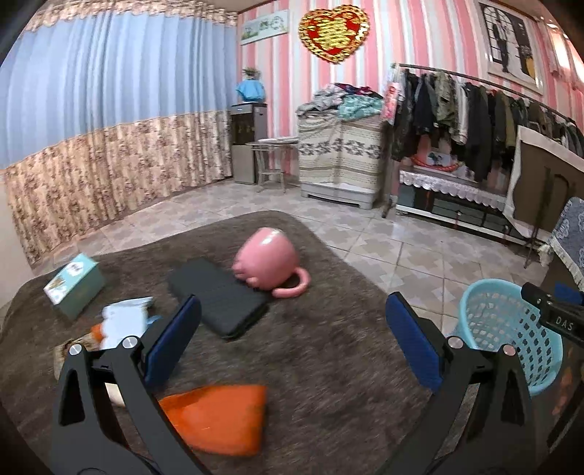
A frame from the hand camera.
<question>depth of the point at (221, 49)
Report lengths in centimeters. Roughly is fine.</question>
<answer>213 centimeters</answer>
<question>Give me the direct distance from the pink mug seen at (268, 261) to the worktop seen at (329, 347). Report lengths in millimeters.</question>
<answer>130 millimeters</answer>
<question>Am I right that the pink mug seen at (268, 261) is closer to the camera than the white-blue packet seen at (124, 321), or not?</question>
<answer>no</answer>
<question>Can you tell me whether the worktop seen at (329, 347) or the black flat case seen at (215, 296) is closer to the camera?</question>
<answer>the worktop</answer>
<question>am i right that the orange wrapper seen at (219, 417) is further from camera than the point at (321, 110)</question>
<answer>no</answer>
